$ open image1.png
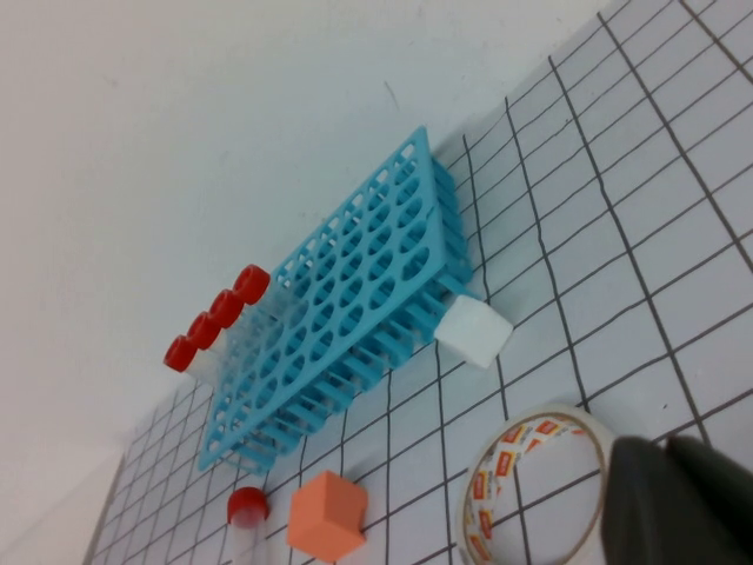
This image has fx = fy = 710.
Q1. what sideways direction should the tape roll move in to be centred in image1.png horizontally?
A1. left

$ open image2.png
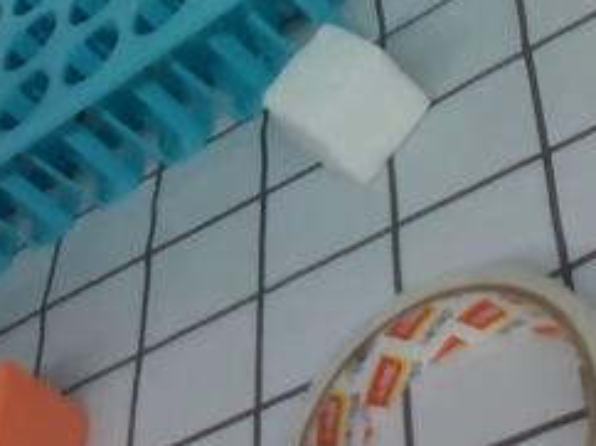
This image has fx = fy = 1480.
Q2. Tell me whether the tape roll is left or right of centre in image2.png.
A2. right

